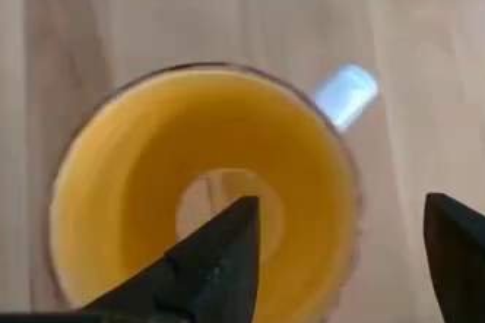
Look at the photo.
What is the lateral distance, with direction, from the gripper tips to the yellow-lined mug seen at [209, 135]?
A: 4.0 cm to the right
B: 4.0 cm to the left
B: 4.0 cm to the left
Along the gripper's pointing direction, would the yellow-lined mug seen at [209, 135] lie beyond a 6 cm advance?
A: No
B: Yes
A: No
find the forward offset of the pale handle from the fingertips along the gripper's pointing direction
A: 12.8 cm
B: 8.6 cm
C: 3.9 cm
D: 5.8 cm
D: 5.8 cm
